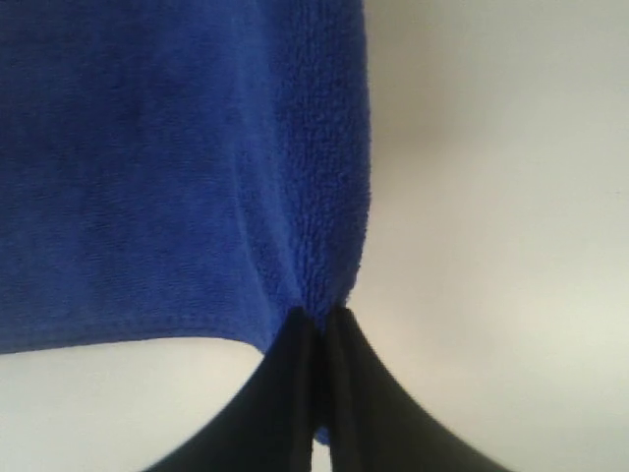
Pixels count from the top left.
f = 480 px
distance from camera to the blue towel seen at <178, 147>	177 millimeters.
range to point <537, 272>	192 millimeters.
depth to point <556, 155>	185 millimeters.
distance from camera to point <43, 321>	182 millimeters.
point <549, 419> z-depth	201 millimeters.
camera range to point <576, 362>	198 millimeters.
